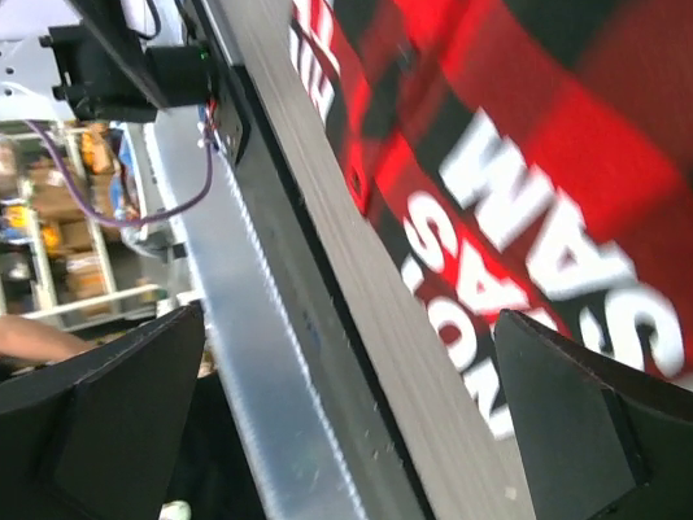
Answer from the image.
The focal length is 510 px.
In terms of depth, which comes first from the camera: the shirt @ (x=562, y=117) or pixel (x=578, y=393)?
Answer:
Pixel (x=578, y=393).
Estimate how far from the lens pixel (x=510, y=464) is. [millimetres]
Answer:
267 millimetres.
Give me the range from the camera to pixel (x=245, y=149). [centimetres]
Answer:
52.0 centimetres.
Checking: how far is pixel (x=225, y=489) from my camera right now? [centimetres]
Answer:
99.8 centimetres.
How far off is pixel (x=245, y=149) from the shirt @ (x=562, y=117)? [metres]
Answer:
0.409 metres.
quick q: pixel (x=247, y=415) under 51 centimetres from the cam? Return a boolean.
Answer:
False
